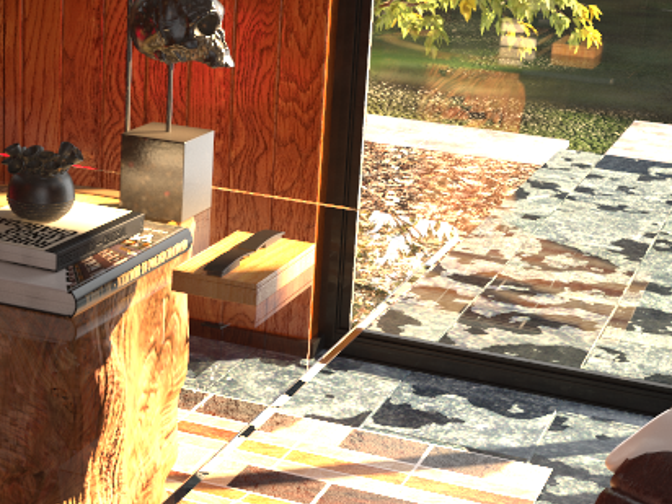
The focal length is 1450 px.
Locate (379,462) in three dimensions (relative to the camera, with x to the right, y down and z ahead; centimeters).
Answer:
(9, 45, 309)

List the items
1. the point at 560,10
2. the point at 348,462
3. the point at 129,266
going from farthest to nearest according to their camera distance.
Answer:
the point at 560,10 → the point at 348,462 → the point at 129,266

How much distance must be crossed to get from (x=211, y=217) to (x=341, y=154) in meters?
1.08

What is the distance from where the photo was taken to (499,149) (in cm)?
341

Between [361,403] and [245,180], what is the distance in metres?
0.63

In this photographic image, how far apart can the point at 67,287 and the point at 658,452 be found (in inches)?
34.4

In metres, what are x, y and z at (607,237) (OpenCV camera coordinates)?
(0.63, -0.04, 3.38)

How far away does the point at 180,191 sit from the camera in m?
2.44

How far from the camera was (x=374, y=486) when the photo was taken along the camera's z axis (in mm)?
2975

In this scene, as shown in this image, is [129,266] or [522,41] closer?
[129,266]

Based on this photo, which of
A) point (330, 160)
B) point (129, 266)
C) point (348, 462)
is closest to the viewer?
point (129, 266)

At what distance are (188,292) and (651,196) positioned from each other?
1.55m

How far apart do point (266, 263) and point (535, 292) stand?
1.44 m

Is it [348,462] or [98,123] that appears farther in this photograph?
[98,123]

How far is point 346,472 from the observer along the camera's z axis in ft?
9.95

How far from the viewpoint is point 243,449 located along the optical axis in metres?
3.10

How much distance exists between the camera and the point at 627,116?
10.8 feet

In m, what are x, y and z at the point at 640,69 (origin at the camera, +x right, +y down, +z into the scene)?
(0.68, -0.41, 3.25)

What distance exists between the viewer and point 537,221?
3425mm

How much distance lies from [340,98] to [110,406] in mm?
1905

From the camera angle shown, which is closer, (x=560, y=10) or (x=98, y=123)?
(x=560, y=10)

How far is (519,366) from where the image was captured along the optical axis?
3.53 metres

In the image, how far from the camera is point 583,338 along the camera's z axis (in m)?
3.46
